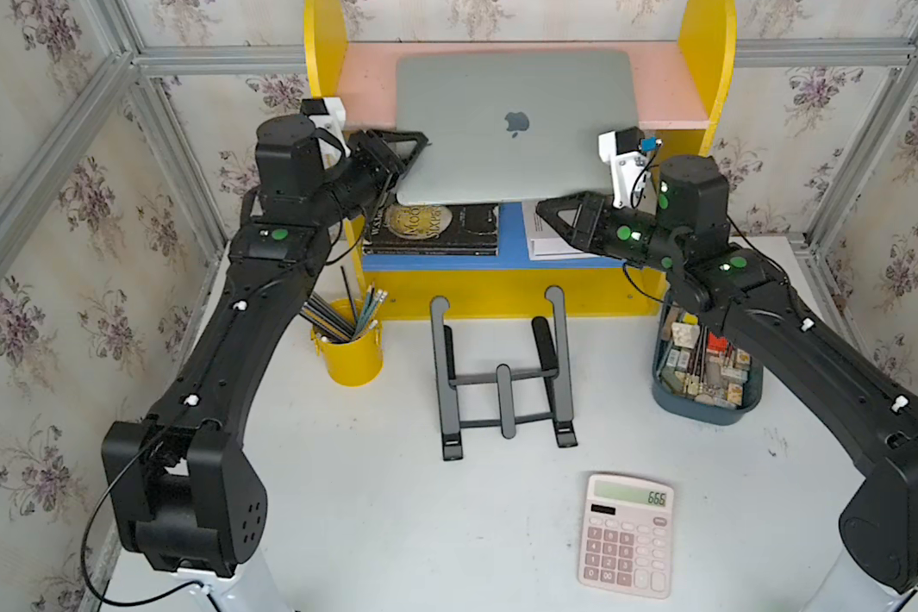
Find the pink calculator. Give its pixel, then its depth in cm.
(632, 511), 86.5 cm
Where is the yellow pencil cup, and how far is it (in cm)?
(357, 362), 100.8 cm
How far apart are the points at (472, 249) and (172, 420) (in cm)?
59.2
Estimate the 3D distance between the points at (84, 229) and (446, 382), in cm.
55.6
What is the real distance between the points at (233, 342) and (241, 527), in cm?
14.5
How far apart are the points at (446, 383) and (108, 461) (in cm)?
52.9
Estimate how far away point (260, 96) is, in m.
1.047
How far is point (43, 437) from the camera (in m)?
0.802
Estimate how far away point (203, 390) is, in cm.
48.7
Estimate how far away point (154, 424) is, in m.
0.465
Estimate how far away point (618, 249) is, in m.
0.696
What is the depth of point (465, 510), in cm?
90.3
